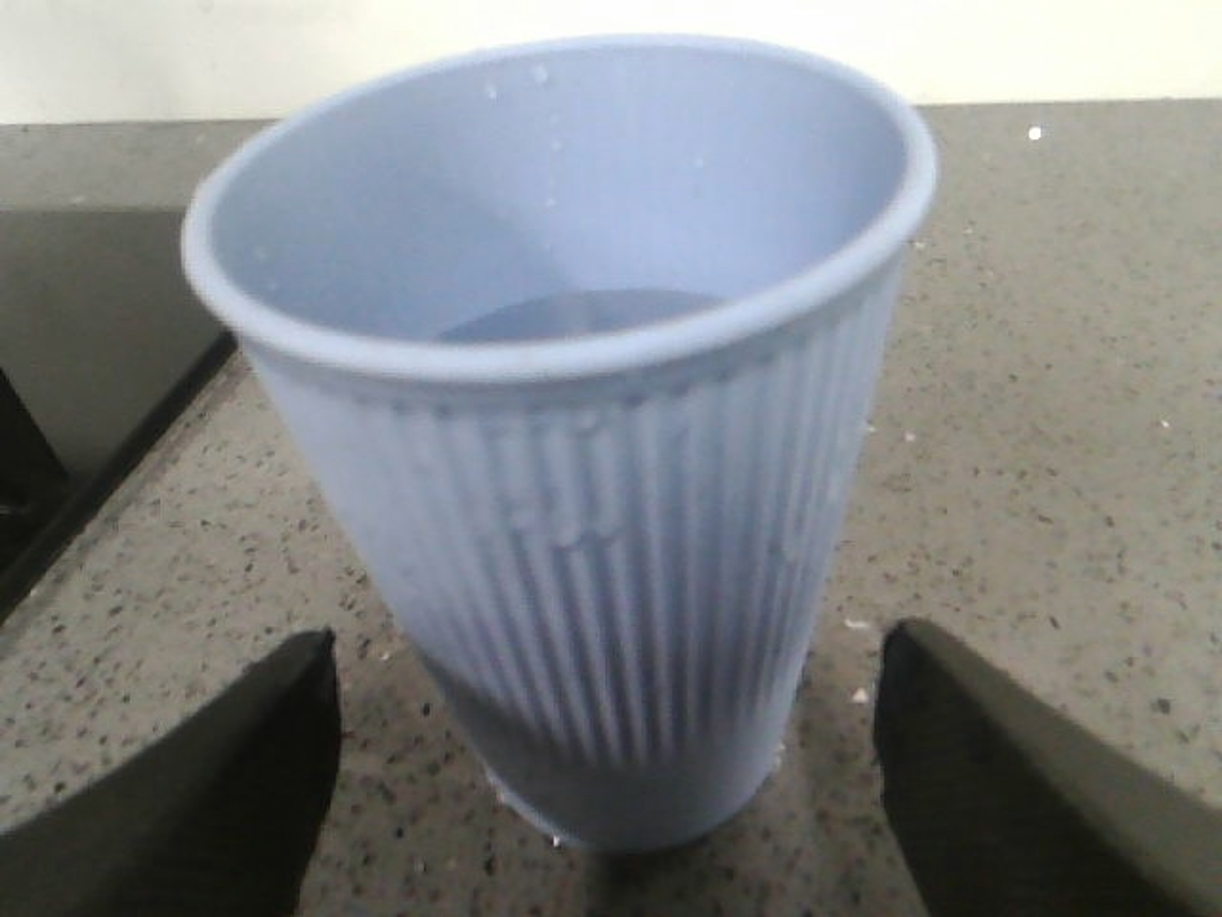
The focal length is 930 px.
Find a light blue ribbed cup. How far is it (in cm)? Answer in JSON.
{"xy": [583, 482], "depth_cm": 8.7}
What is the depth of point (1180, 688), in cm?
16.9
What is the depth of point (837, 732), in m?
0.168
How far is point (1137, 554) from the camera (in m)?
0.193
